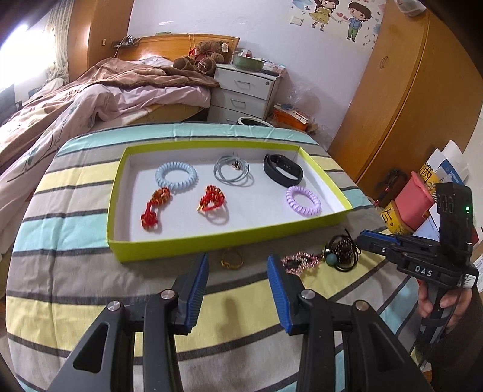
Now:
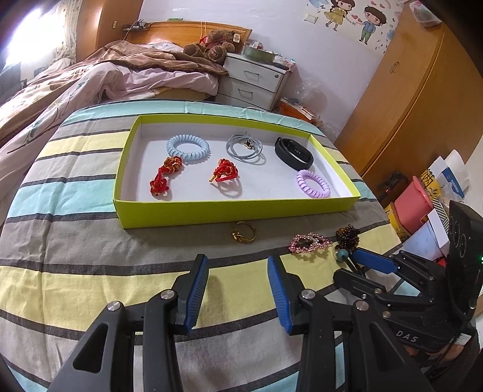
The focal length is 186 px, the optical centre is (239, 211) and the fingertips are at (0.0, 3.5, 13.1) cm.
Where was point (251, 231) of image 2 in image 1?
[239, 257]
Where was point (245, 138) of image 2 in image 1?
[232, 159]
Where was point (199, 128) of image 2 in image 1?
[187, 153]
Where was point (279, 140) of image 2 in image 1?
[267, 157]
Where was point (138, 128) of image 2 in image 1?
[127, 160]
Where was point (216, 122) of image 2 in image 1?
[203, 145]
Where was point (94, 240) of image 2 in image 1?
[95, 273]
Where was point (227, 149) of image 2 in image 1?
[215, 173]
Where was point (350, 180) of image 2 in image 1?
[340, 191]
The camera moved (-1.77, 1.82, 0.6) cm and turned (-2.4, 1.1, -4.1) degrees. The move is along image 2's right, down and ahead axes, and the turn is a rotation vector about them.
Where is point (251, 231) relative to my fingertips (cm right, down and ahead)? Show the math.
Same point in image 1: (239, 257)
Lens distortion: small
Corrected for the turn = (239, 257) rotated by (2.4, -1.1, 4.1) degrees = (232, 249)
Shift in x = 232 − 251 = -19 px
Pixels from centre = 232 − 239 = -7 px
Depth = (focal length × move right − pixels from centre × move ahead) / shift = (186 × (-1.77) − (-7) × 0.6) / (-19) = (-329.22 − (-4.2)) / (-19) = -325.02 / (-19) = 17.1 cm
Right of the camera = (x − centre x) × depth / focal length = (251 − 239) × 17.1 / 186 = 1.1 cm
Down from the camera = (y − centre y) × depth / focal length = (231 − 211) × 17.1 / 186 = 1.8 cm
Offset = (right, down, depth) − fingertips = (1.1, 1.8, 17.1) − (0.0, 3.5, 13.1) = (1.1, -1.7, 4.0) cm
Between the fingers? no
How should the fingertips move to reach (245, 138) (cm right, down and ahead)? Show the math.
Same point in image 1: (232, 159)
Lens distortion: small
Corrected for the turn = (232, 159) rotated by (2.4, -1.1, 4.1) degrees = (232, 150)
Shift in x = 232 − 245 = -13 px
Pixels from centre = 232 − 239 = -7 px
Depth = (focal length × move right − pixels from centre × move ahead) / shift = (186 × (-1.77) − (-7) × 0.6) / (-13) = (-329.22 − (-4.2)) / (-13) = -325.02 / (-13) = 25.0 cm
Right of the camera ≈ 0.8 cm
Down from the camera ≈ -10.4 cm
Offset = (right, down, depth) − fingertips = (0.8, -10.4, 25.0) − (0.0, 3.5, 13.1) = (0.8, -13.9, 11.9) cm
Between the fingers? no
